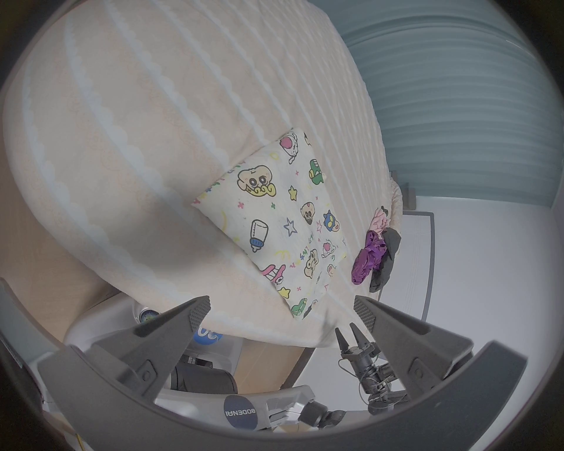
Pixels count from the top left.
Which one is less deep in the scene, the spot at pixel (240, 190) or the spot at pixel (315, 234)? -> The spot at pixel (240, 190)
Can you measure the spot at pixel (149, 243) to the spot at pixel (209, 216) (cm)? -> ~6.8 cm
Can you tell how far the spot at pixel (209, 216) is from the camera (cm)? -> ~14.7 cm
